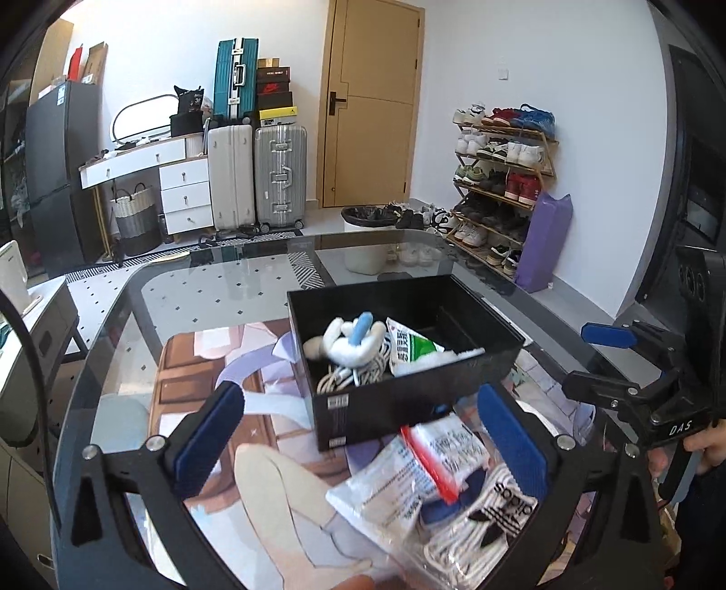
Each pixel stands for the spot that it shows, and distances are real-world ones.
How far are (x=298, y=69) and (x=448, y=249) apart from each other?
2.080 m

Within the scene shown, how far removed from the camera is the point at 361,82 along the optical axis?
1.841 meters

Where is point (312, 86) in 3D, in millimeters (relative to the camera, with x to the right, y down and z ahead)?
(-393, -1761, 1755)

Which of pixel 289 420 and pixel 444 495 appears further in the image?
pixel 289 420

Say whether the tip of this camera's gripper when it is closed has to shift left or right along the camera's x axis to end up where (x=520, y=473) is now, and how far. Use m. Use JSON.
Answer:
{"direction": "right", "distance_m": 0.048}

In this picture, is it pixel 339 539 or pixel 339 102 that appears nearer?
pixel 339 539

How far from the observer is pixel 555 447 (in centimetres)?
5.6

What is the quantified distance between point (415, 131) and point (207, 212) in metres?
2.022

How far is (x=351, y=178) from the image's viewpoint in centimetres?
248.0

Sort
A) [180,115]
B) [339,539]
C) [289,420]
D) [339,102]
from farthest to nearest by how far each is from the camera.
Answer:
[339,102]
[180,115]
[289,420]
[339,539]

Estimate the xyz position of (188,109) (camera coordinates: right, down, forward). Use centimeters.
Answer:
(-109.6, -122.4, 119.8)

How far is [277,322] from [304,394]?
13.5 centimetres

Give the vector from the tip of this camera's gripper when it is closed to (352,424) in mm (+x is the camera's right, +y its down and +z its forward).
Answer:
(-5, 49, 47)

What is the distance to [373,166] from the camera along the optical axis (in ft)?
8.064

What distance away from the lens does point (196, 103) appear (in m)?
1.206

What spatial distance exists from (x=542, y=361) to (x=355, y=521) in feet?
0.924

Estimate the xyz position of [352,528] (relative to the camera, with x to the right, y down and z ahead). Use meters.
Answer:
(-0.006, 0.149, 0.139)

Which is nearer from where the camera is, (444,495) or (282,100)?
(444,495)

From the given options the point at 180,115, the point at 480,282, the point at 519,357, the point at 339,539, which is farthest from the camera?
the point at 180,115

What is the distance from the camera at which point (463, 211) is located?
1.871m

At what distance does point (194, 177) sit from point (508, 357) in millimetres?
1959

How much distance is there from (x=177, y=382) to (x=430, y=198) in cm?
256.5

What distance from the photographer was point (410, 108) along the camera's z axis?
2153mm

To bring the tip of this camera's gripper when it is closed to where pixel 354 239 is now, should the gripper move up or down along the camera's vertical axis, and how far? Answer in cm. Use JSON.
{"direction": "up", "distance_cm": 17.5}

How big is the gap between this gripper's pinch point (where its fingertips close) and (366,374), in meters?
0.083

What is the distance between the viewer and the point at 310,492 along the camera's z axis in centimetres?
16.0

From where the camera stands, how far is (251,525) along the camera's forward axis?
0.130 metres
